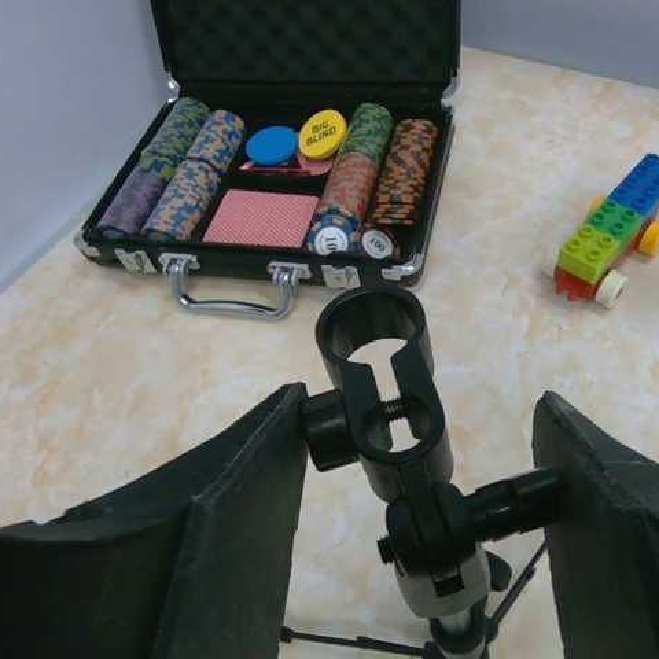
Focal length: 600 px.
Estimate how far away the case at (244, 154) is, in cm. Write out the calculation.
True span ≈ 29.8 cm
Edges: (132, 151), (446, 162)
Span in the image = √((446 - 132)² + (162 - 151)²) = 314 px
Depth = focal length × true span / span in the image = 600 × 29.8 / 314 = 56.9 cm
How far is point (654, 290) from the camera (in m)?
0.459
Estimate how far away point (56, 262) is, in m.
0.540
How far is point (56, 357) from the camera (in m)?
0.478
